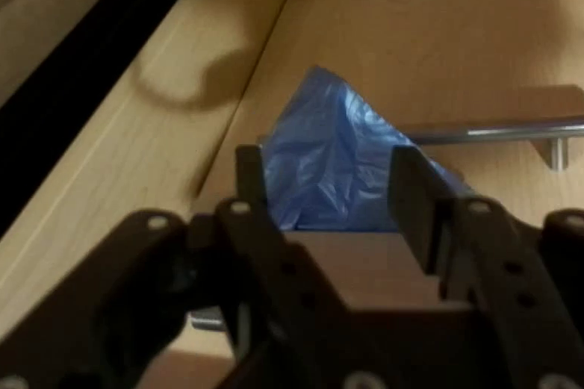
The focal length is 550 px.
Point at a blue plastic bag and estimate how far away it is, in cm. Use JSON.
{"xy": [330, 143], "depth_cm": 28.9}
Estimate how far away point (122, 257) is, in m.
0.11
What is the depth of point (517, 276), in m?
0.09
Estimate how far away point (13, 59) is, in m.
0.30
